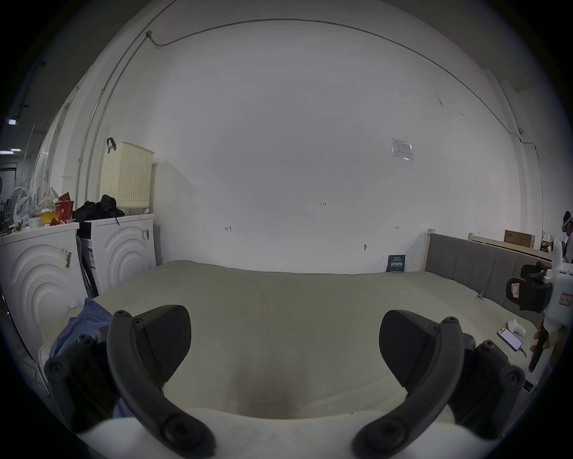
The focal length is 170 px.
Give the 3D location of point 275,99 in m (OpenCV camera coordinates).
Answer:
(-0.086, -0.964, 1.012)

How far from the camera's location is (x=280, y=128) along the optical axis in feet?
3.422

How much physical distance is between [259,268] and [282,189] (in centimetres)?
56.2

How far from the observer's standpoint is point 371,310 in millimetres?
621

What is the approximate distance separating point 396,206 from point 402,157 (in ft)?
1.363

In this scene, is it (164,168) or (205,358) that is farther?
(164,168)

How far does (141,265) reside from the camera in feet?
2.849

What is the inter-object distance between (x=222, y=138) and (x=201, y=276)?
3.103 feet

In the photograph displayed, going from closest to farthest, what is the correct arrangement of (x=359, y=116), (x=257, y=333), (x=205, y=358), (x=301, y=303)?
(x=205, y=358)
(x=257, y=333)
(x=301, y=303)
(x=359, y=116)

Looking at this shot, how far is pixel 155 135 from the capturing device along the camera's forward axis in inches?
40.54

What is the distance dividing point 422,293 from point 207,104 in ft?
6.417

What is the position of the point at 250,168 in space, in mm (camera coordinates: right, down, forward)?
(-243, -415, 1078)

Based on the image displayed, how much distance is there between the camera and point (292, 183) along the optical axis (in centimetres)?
109.1

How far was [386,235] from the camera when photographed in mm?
1132

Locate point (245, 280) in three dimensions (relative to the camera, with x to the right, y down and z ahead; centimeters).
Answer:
(-23.7, 28.5, 92.3)

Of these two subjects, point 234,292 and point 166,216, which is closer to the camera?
point 234,292

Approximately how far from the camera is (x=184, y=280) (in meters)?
0.799

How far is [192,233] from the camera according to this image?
1.132 m

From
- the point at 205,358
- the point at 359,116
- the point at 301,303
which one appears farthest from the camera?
the point at 359,116

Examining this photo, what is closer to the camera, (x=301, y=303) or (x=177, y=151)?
(x=301, y=303)

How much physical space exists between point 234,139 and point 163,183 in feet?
2.182

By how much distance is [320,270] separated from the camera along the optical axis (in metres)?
1.155

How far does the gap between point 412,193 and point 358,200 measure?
0.516m
